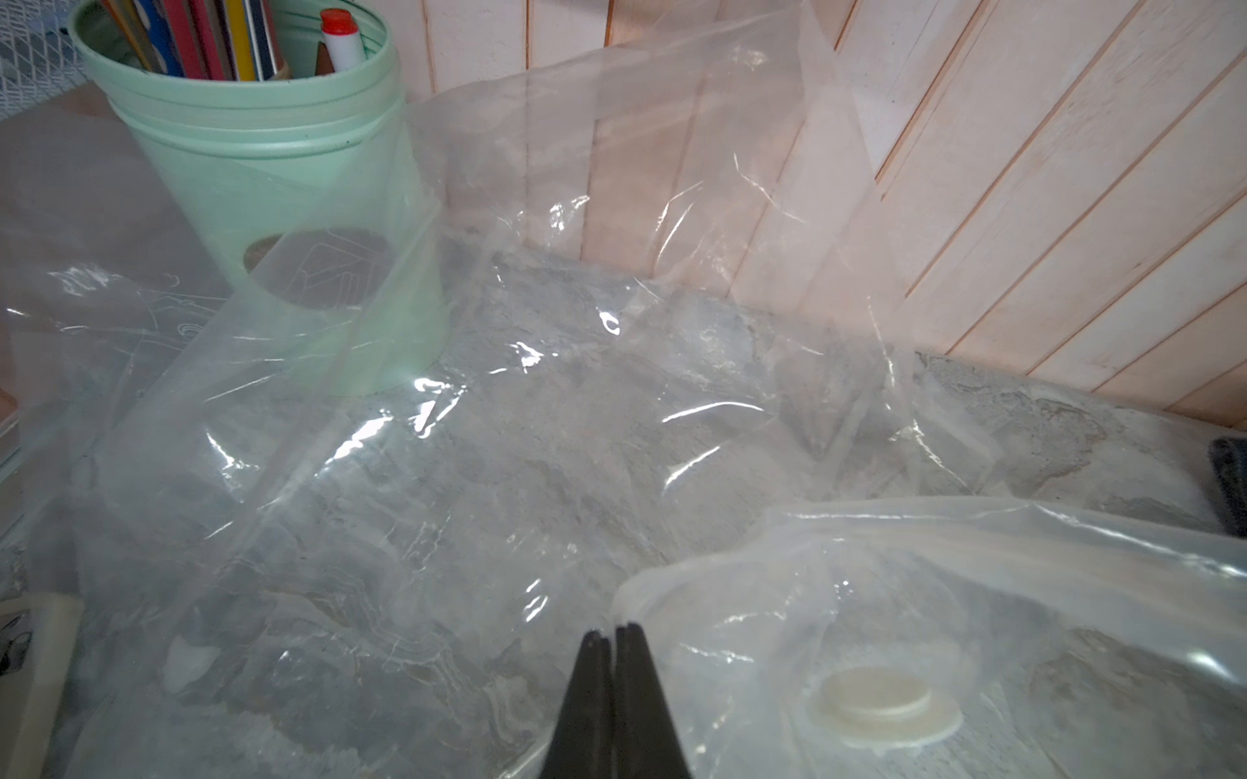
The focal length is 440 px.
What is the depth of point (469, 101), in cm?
31.4
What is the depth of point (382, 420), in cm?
25.2
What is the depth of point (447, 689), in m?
0.19
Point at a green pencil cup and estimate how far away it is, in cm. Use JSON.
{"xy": [253, 150], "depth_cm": 15.9}
